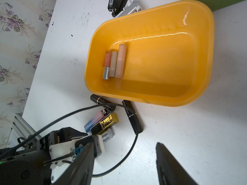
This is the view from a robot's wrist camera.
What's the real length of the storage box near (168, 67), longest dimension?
It comes to about 0.245m.
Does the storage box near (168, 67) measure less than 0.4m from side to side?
yep
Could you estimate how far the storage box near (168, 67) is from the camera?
Estimated at 0.232m.
